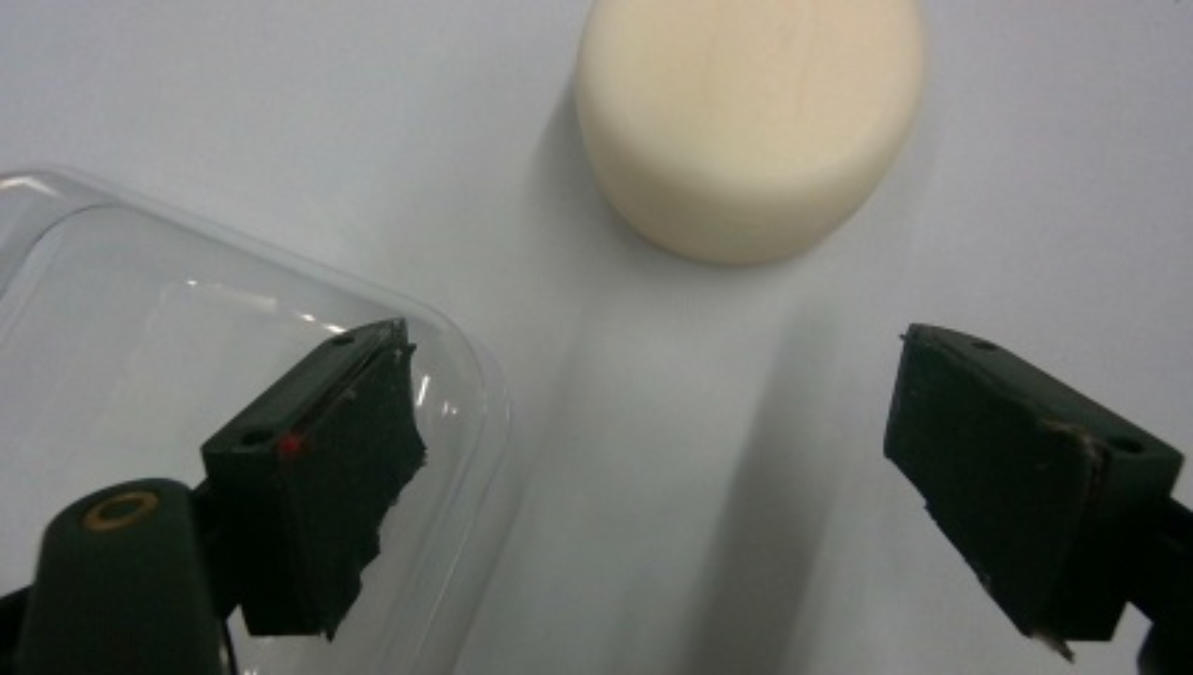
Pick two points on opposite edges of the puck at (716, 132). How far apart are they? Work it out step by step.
Physical size ≈ 5.8 cm
Edge pixels: (581, 132), (907, 132)
Size in pixels = 907 - 581 = 326 px
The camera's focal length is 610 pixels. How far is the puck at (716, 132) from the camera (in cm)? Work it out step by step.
Distance from the camera = focal length × physical size / size in pixels = 610 × 5.8 / 326 = 10.9 cm
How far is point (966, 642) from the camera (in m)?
0.119
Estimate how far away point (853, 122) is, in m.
0.103
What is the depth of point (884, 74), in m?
0.105
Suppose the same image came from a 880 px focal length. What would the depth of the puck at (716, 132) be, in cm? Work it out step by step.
Distance from the camera = focal length × physical size / size in pixels = 880 × 5.8 / 326 = 15.7 cm
